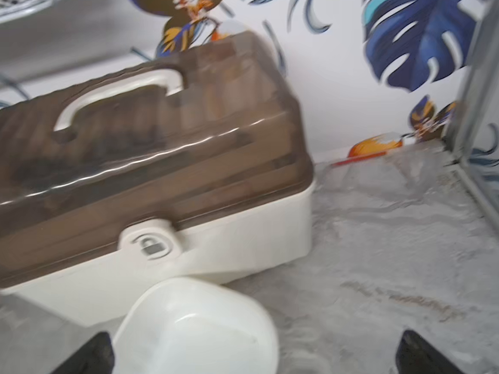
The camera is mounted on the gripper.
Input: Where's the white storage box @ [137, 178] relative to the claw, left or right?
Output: Left.
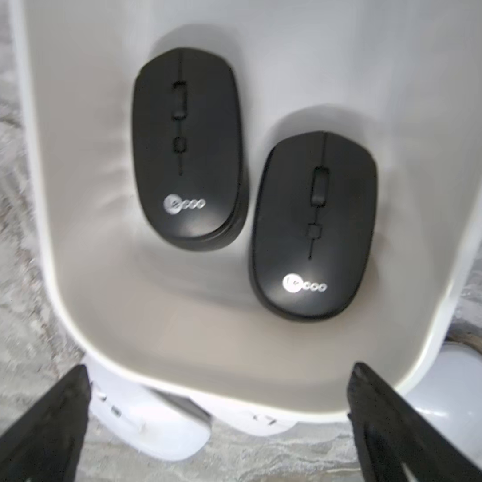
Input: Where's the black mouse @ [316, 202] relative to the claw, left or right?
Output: Right.
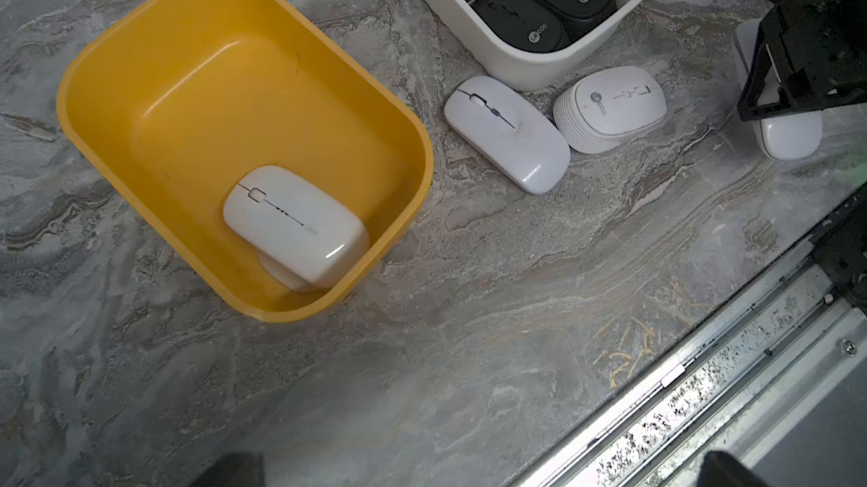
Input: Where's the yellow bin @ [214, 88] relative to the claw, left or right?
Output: Left.
